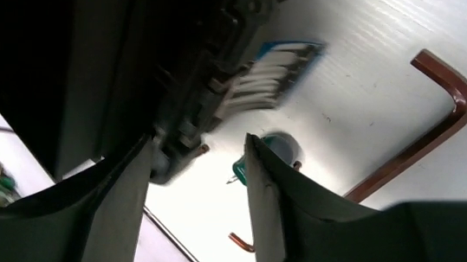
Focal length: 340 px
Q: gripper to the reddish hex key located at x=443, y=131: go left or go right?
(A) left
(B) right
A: B
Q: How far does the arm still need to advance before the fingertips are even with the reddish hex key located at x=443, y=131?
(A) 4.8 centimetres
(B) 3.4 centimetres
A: B
